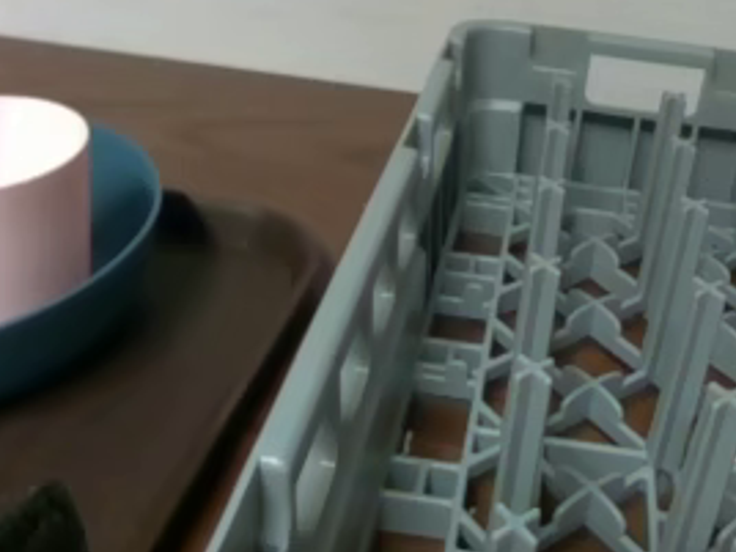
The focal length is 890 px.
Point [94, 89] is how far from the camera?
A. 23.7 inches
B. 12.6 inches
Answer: A
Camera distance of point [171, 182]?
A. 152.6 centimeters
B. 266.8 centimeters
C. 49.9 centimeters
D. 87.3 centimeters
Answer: C
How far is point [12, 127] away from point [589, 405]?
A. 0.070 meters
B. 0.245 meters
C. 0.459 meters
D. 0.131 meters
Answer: B
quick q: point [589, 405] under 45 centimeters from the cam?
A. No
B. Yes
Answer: B
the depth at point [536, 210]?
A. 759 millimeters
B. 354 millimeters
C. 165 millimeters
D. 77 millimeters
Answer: B
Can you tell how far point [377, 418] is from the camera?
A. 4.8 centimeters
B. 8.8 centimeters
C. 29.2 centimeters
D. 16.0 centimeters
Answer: C
